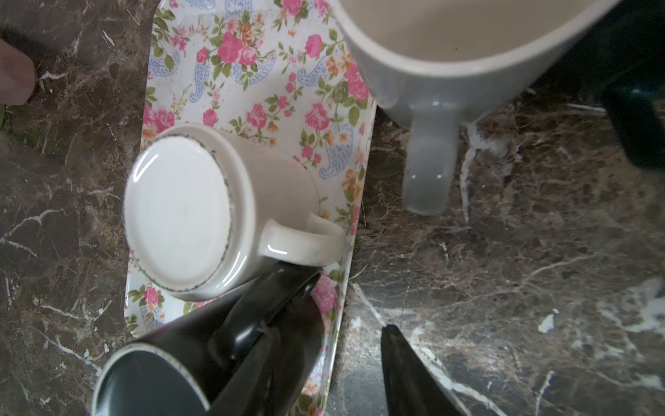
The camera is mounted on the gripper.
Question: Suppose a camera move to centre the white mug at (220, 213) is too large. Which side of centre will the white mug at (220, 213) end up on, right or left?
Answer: right

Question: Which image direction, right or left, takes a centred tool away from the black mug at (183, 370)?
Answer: right

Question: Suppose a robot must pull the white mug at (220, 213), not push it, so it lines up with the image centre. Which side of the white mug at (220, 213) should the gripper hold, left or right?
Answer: right

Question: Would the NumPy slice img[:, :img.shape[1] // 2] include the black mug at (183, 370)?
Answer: yes

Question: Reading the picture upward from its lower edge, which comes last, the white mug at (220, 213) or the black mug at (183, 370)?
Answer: the white mug

